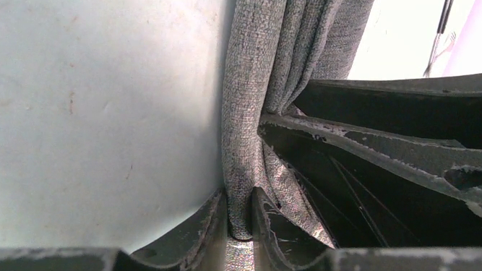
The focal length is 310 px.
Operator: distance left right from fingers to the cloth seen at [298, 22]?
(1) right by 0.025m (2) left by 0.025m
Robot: (1) right by 0.025m
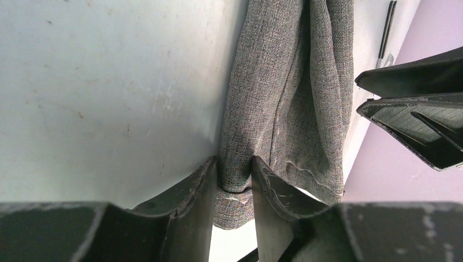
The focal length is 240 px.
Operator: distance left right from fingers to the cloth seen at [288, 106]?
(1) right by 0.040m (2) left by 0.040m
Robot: (1) right by 0.040m
